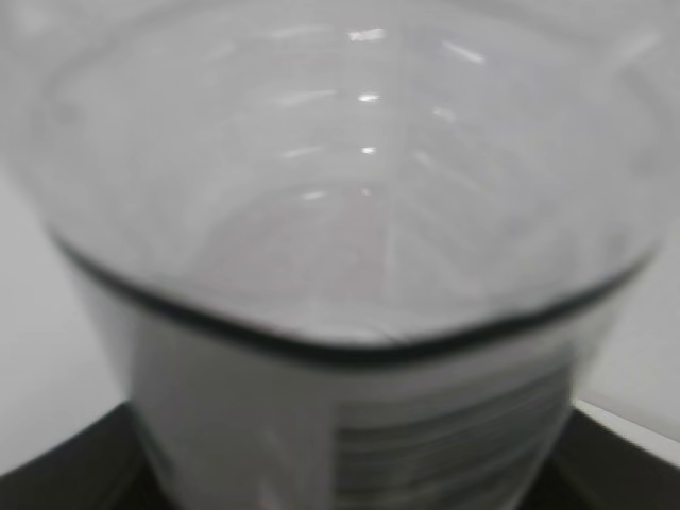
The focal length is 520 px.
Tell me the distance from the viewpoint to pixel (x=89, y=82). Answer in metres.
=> About 0.292 metres.
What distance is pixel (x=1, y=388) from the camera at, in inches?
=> Roughly 15.0 inches.
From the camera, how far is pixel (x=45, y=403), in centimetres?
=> 37.5 centimetres.
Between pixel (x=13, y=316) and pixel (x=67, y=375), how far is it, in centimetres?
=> It's about 7.5 centimetres.
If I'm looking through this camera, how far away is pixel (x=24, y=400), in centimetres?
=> Approximately 37.6 centimetres.
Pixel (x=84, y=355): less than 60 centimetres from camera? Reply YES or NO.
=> YES
